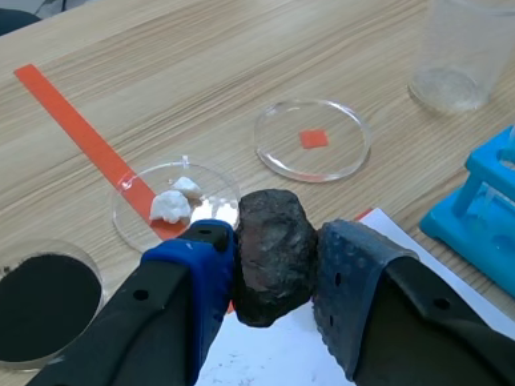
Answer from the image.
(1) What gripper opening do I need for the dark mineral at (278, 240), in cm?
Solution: Approximately 2.2 cm.
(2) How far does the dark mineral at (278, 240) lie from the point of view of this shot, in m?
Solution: I'd say 0.145 m.
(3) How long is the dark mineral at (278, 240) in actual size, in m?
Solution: I'd guess 0.038 m.
